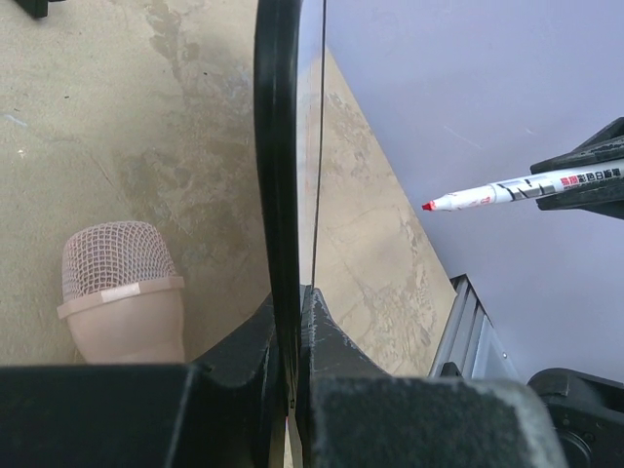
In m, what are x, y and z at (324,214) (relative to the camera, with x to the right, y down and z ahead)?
(0.006, -0.021, 0.360)

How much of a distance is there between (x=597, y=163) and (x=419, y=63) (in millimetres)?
395

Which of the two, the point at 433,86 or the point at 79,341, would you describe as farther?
the point at 433,86

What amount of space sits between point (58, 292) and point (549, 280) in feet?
1.91

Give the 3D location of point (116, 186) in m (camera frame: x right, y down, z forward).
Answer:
(-0.111, -0.028, 0.208)

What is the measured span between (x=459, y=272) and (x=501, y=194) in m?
0.45

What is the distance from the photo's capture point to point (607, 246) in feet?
1.60

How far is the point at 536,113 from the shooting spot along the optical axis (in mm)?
474

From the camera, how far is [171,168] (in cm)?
24.2

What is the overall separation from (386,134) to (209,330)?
42.9cm

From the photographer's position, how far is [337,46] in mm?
543

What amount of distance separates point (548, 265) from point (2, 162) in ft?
1.96

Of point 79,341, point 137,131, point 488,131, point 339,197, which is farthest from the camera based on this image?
point 488,131

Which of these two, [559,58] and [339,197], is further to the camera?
[559,58]

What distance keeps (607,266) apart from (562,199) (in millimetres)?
425

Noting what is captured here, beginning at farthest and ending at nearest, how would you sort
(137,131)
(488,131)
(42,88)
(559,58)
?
(488,131)
(559,58)
(137,131)
(42,88)

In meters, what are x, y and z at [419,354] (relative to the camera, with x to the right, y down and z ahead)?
(0.108, 0.125, 0.403)

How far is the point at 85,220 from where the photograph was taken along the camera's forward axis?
0.620 ft

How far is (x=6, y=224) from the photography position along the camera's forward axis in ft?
0.53

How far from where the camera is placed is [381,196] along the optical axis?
47.6 centimetres

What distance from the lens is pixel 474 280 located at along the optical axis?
588mm

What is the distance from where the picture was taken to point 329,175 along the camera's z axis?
15.48 inches

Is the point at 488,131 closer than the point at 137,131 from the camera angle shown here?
No
